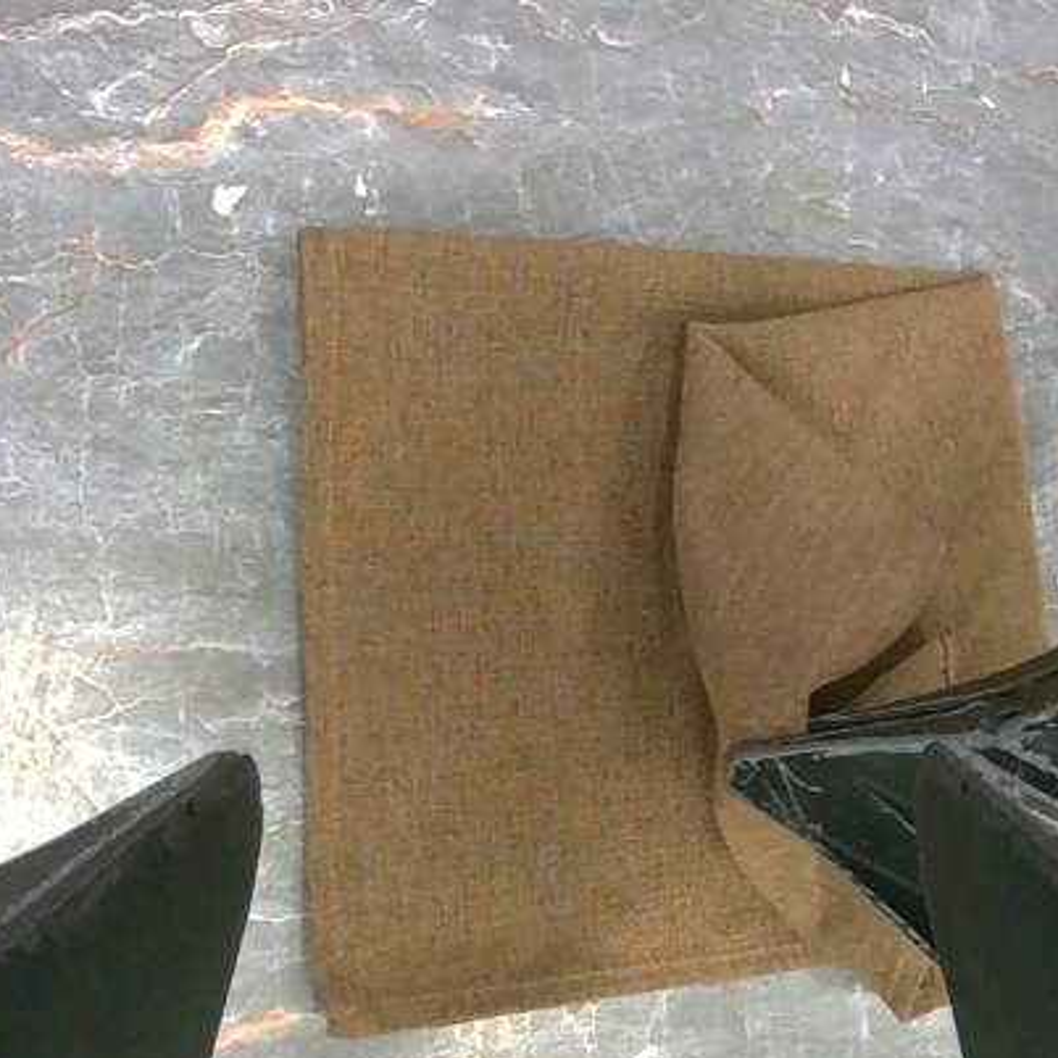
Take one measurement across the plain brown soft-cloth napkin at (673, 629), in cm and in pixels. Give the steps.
Actual size ~ 23.5 cm
Endpoints: (670, 253), (676, 982)
Apparent size = sqrt((676 - 670)**2 + (982 - 253)**2) = 729 px
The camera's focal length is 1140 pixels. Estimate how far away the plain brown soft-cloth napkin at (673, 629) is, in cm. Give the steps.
Depth = focal length * actual size / apparent size = 1140 * 23.5 / 729 = 36.7 cm
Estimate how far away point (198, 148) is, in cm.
32.1
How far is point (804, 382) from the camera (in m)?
0.379
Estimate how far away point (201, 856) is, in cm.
12.7
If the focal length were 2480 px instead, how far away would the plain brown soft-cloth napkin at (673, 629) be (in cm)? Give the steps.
Depth = focal length * actual size / apparent size = 2480 * 23.5 / 729 = 79.9 cm
